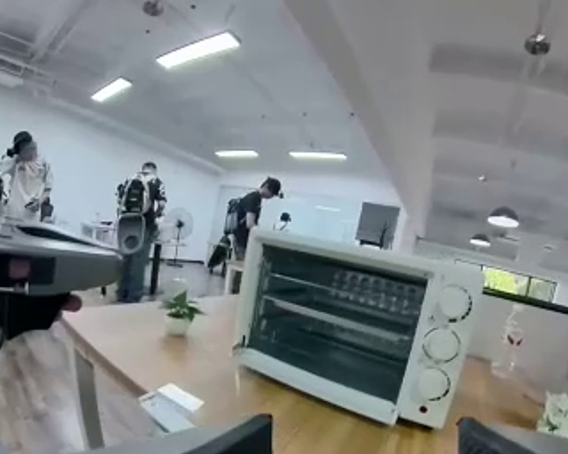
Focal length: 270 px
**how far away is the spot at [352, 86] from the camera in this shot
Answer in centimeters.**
174 cm.

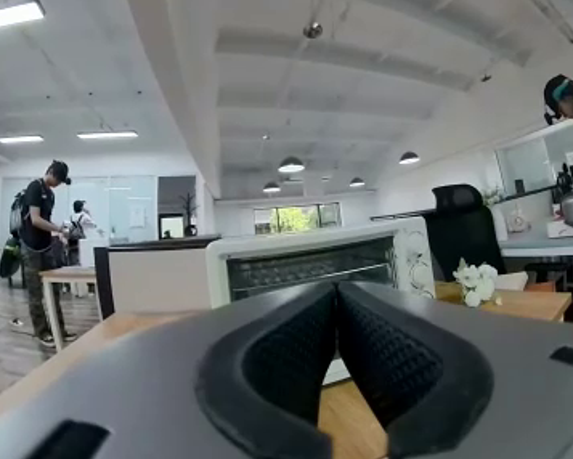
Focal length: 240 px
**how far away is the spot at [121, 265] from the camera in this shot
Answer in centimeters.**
88 cm.

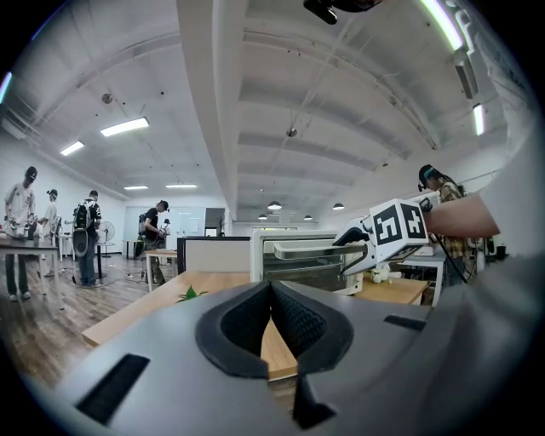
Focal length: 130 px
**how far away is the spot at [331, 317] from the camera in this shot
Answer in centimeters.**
5 cm.

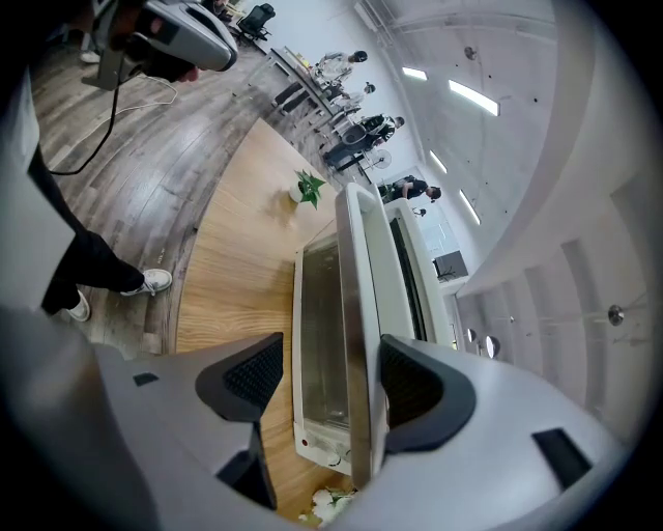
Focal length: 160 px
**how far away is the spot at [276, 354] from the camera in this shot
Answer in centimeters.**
8 cm.

